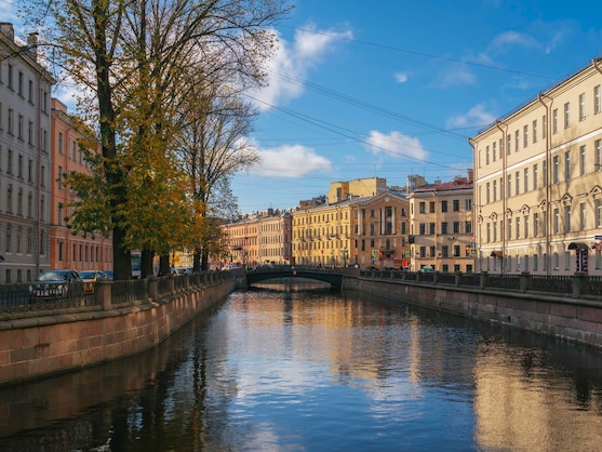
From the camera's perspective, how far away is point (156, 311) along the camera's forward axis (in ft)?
96.8

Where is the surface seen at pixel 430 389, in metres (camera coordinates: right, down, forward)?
(3.32, 4.19, 19.17)

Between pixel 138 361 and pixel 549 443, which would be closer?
pixel 549 443

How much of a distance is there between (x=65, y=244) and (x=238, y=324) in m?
35.7

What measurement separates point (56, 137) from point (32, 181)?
869 centimetres

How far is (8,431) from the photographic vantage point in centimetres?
1397

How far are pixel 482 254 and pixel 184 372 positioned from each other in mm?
54117

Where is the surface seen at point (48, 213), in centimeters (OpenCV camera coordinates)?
(-2226, -109, 6570)

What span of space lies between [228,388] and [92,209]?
34.3 feet

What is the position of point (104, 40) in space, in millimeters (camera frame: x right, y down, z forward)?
(-7036, -6629, 26715)

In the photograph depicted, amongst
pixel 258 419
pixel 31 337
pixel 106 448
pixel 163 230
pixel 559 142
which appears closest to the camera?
pixel 106 448

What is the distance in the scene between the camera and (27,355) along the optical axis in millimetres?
18809

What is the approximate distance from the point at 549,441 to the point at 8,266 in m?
47.1

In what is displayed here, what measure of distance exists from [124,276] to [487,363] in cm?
1390

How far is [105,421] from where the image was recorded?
49.6ft

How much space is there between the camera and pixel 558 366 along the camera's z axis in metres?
23.3

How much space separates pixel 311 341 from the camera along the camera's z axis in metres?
31.6

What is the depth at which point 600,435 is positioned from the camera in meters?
14.1

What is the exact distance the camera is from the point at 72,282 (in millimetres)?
21482

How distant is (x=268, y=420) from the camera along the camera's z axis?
15.4m

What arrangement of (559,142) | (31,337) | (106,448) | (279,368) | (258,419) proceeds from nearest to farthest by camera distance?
1. (106,448)
2. (258,419)
3. (31,337)
4. (279,368)
5. (559,142)

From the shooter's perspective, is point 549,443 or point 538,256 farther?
point 538,256

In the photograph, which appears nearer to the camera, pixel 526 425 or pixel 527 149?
pixel 526 425
